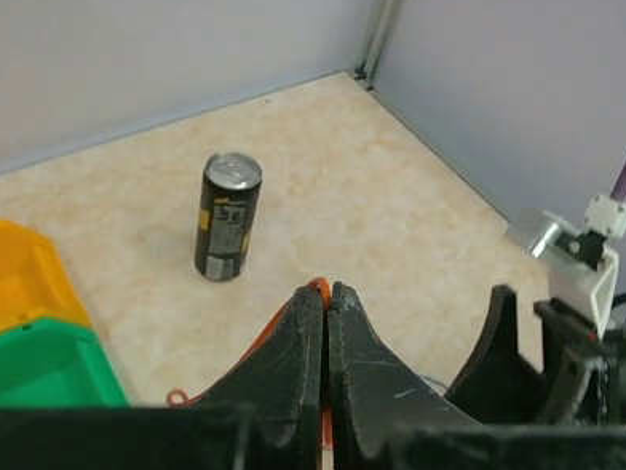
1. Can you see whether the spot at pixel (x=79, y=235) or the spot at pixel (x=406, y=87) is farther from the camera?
the spot at pixel (x=406, y=87)
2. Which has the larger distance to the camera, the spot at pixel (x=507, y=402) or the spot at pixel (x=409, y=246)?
the spot at pixel (x=409, y=246)
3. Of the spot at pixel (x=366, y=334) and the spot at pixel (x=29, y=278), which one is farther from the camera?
the spot at pixel (x=29, y=278)
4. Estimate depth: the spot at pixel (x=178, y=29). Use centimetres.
~75.9 centimetres
